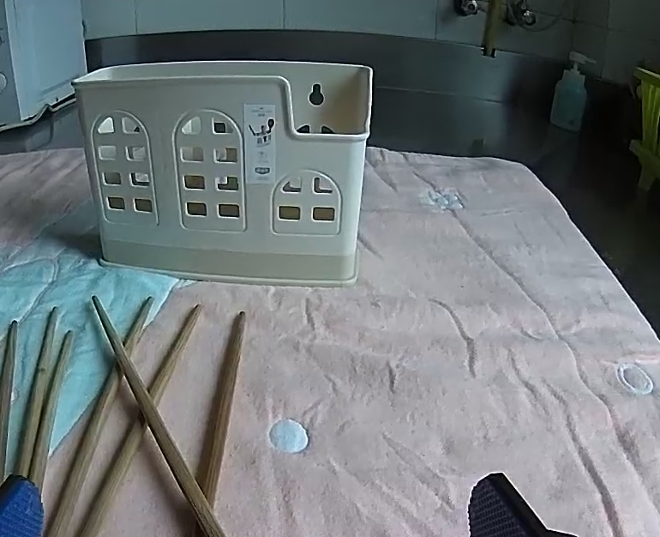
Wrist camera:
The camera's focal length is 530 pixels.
(1) how far away is pixel (138, 487) from the camera in this shot
No need to be exact.
Solution: 8 inches.
(2) How far off is pixel (638, 176) from whoever took this picture? No need to be exact.
Solution: 30 inches.
(3) From where this photo was taken, how far away is pixel (500, 445)? No need to be exact.
Solution: 10 inches.
(4) What depth would a depth sensor at the camera report for pixel (413, 475)? No need to be exact.
Solution: 9 inches.
(5) What's the range from the camera to pixel (378, 296)? No need to be exact.
Solution: 14 inches.
